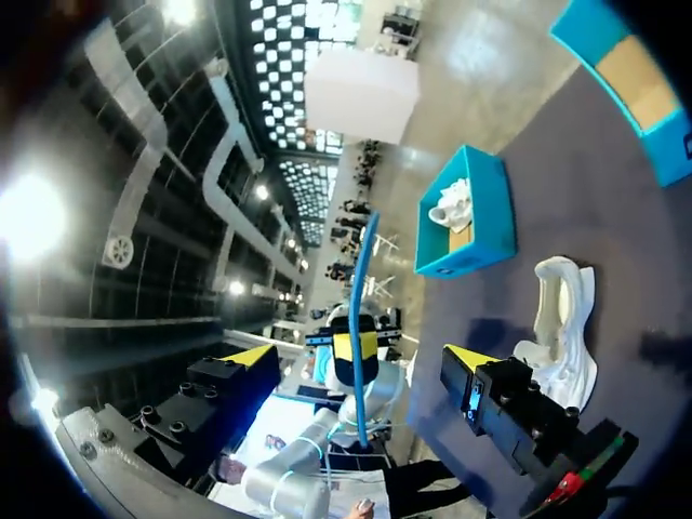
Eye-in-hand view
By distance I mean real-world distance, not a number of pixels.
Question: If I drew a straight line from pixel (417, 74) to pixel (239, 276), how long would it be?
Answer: 26.5 ft.

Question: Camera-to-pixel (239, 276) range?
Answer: 22.1 ft.

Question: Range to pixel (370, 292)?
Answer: 15.5 ft.

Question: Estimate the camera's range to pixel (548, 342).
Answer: 0.8 ft.

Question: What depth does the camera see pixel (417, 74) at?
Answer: 14.0 ft.

